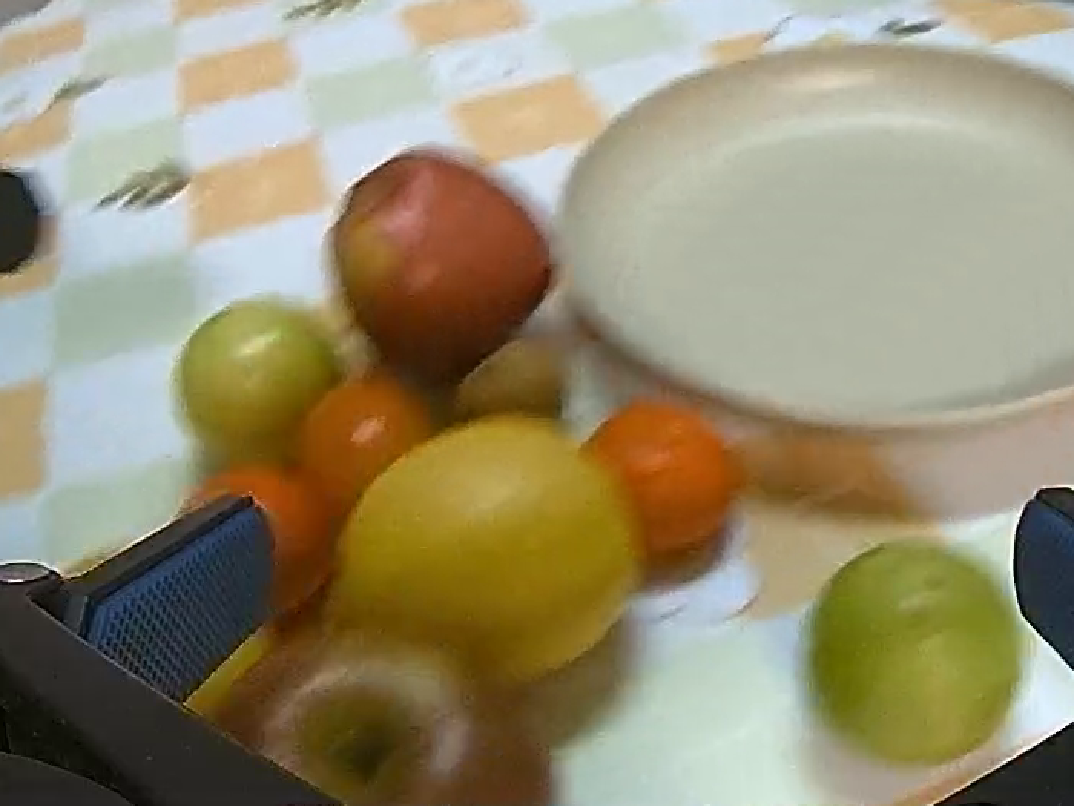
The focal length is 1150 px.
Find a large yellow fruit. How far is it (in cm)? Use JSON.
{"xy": [487, 541], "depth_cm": 21.7}
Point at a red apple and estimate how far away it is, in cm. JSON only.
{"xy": [438, 261], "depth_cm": 29.3}
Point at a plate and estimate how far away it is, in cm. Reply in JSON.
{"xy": [878, 218], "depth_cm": 36.4}
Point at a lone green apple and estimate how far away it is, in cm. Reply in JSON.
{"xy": [913, 647], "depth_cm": 19.7}
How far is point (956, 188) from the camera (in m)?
0.372
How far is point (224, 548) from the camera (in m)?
0.117
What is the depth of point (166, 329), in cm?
35.6
